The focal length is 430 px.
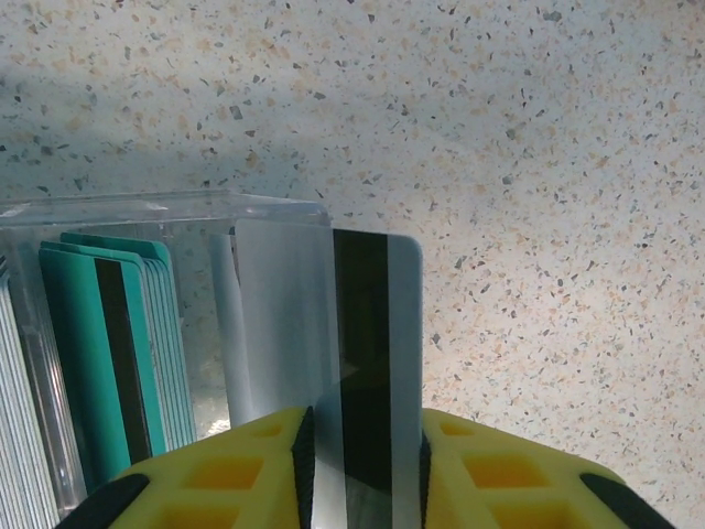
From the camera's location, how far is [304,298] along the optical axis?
0.296ft

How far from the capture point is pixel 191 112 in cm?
13.8

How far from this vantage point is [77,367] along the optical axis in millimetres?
110

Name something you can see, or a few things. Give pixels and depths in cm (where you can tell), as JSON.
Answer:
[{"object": "pale card", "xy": [289, 320], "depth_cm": 9.7}, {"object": "clear rack", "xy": [165, 216]}]

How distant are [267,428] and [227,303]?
7.0 cm

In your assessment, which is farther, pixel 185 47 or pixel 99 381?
pixel 185 47

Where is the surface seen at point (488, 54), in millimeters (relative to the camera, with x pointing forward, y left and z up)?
(155, -49, 78)

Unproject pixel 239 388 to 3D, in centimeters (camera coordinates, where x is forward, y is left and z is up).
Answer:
(14.7, 3.9, -4.1)

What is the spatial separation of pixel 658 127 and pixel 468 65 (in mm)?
89

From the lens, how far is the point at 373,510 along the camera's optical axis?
0.082m

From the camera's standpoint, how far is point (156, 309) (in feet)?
0.309

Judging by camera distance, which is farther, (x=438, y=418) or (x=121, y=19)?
(x=121, y=19)

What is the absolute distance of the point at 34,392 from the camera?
0.100 metres

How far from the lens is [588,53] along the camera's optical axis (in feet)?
0.537

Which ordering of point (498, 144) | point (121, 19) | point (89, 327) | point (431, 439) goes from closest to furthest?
point (431, 439), point (89, 327), point (121, 19), point (498, 144)

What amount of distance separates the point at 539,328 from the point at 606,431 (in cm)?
7.0

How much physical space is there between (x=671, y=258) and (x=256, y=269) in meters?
0.187

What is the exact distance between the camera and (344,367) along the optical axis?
83mm
